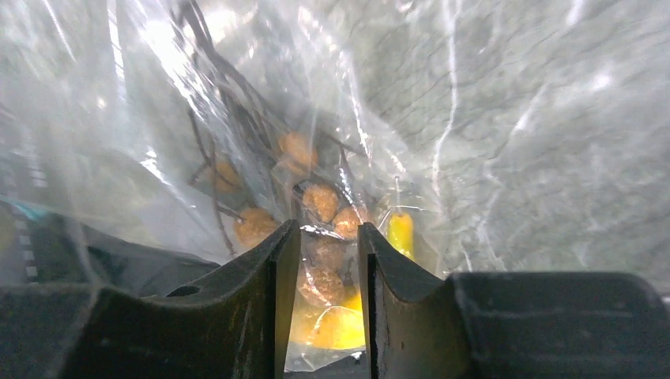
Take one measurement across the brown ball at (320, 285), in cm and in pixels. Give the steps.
Actual size ≈ 2.1 cm
Endpoints: (320, 267), (320, 306)
Apparent size = 306 - 267 = 39 px
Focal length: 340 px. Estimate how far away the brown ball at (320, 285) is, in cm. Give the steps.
Depth = focal length * actual size / apparent size = 340 * 2.1 / 39 = 18.3 cm
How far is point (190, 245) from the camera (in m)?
0.205
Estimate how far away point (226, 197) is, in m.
0.202
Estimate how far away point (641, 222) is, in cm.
15.5
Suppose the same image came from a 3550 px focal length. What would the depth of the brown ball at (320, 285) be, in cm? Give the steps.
Depth = focal length * actual size / apparent size = 3550 * 2.1 / 39 = 191.2 cm
